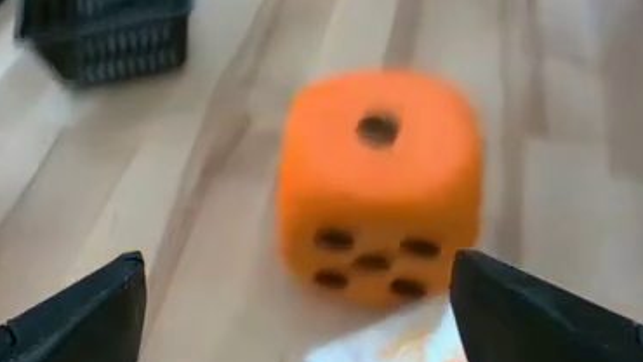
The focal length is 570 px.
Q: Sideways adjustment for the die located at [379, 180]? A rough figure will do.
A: right by 4 cm
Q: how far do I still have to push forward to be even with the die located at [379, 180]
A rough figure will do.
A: 10 cm
